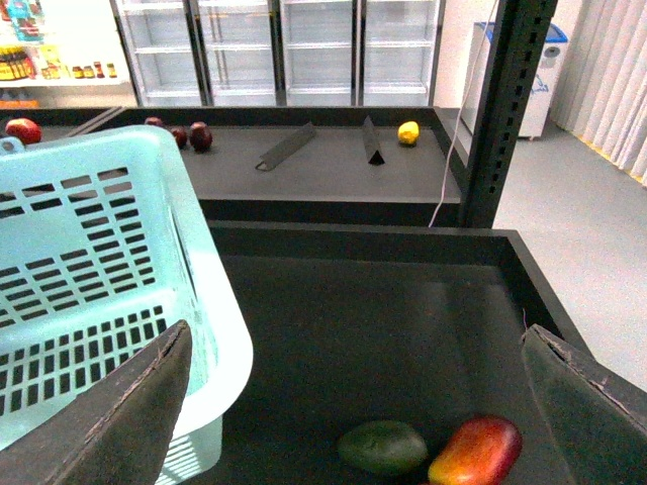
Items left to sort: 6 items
What is the depth value of the black post at (511, 102), in metres? 0.653 meters
Let me check the distance from the dark green avocado at (382, 448) to the black post at (511, 102). Use metres. 0.559 meters
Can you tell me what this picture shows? A pale green slotted basket and some fruit-like items sit in a black bin, with a dark shelf holding more items behind it and the gripper's dark fingers at the sides.
Please report the distance between the lens and the orange-yellow-and-red fruit at (476, 451). Use metres. 0.430 meters
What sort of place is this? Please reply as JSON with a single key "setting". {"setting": "indoor area with shelving and a pale floor"}
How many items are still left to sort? 6 items
Tell me: point (146, 378) or the dark green avocado at (382, 448), which is nearer the camera? point (146, 378)
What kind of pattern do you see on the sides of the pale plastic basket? The basket's sides have rows of narrow slots.
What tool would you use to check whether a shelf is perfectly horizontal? A spirit level
